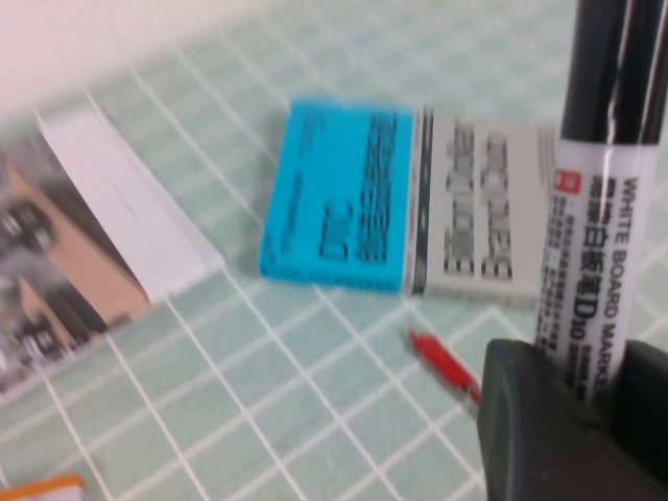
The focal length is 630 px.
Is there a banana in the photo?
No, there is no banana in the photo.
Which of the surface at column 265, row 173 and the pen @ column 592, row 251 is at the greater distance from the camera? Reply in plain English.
The more distant is the surface at column 265, row 173.
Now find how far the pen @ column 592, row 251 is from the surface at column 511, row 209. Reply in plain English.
Straight line: 17.5 inches.
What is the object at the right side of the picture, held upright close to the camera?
A whiteboard marker
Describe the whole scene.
A black and white whiteboard marker is held upright by dark gripper fingers in the foreground. Behind it is a pale green surface with a grid of light lines, on which lie a blue and grey item with dark lettering, a small red object and some printed material. The background is out of focus.
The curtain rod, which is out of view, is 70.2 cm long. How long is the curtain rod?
The curtain rod is 70.2 cm long.
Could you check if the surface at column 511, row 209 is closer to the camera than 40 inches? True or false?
True
